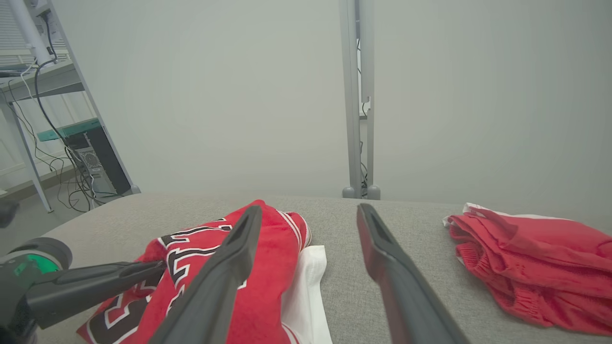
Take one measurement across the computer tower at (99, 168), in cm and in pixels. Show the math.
Physical span ≈ 35.5 cm
Endpoints: (82, 132), (111, 193)
Span in pixels = √((111 - 82)² + (193 - 132)²) = 68 px
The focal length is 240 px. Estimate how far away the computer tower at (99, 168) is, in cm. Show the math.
Depth = focal length × physical span / span in pixels = 240 × 35.5 / 68 = 125.3 cm
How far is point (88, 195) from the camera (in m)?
1.256
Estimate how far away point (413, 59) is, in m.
0.563
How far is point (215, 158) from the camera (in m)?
0.827
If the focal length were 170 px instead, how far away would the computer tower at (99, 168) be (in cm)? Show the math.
Depth = focal length × physical span / span in pixels = 170 × 35.5 / 68 = 88.8 cm
